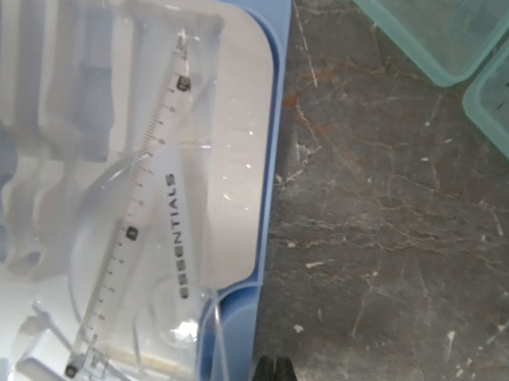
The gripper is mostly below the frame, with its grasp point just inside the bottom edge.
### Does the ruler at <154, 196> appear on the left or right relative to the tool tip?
left

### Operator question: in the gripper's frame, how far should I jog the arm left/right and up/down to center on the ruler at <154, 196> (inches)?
left: 1.6 inches and up: 2.0 inches

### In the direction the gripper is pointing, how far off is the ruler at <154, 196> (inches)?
0.8 inches

